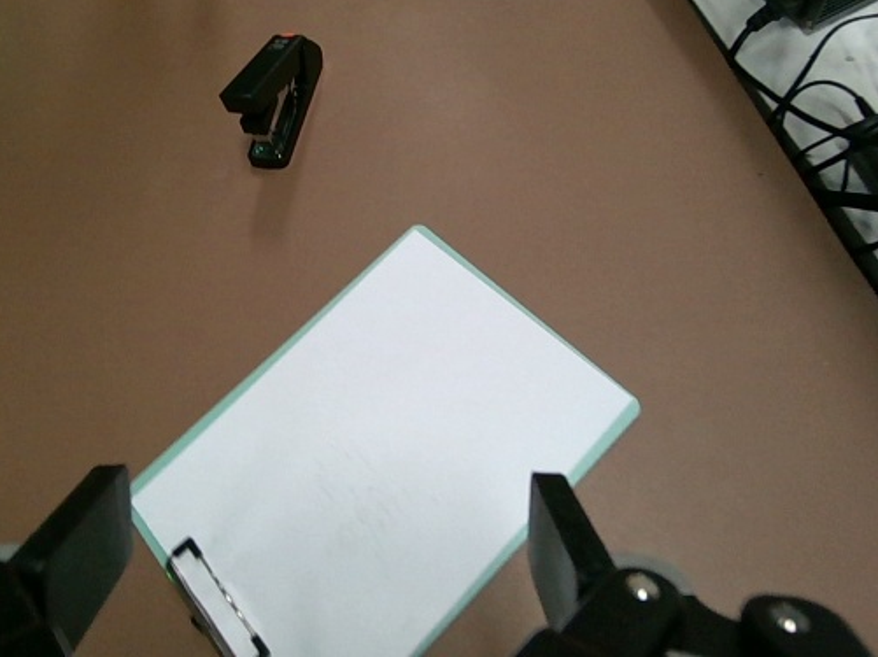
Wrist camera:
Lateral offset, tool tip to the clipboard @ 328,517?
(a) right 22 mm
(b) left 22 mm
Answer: b
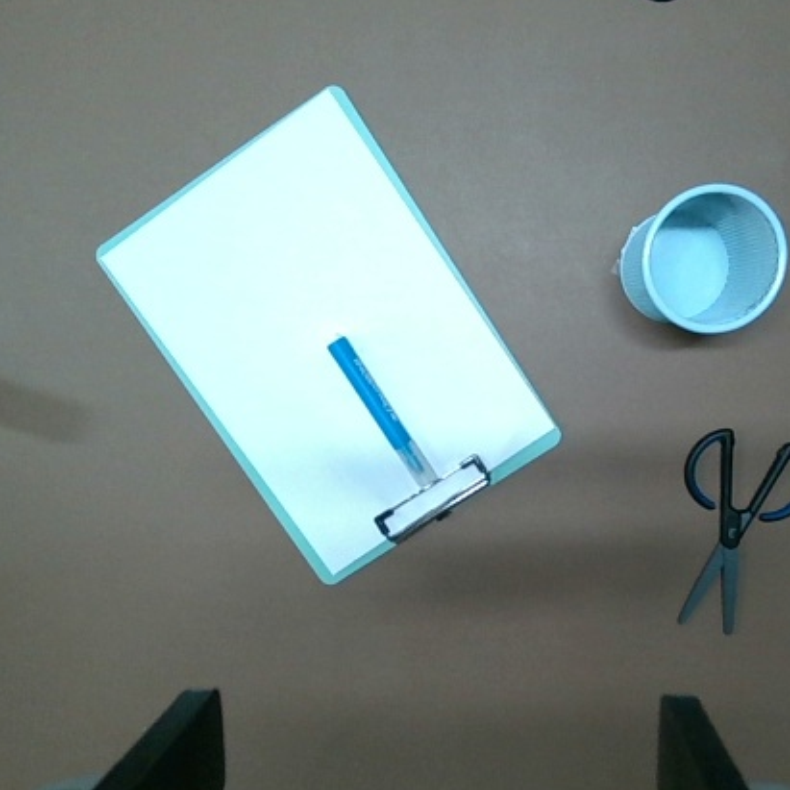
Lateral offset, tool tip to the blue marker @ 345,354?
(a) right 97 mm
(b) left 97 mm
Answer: b
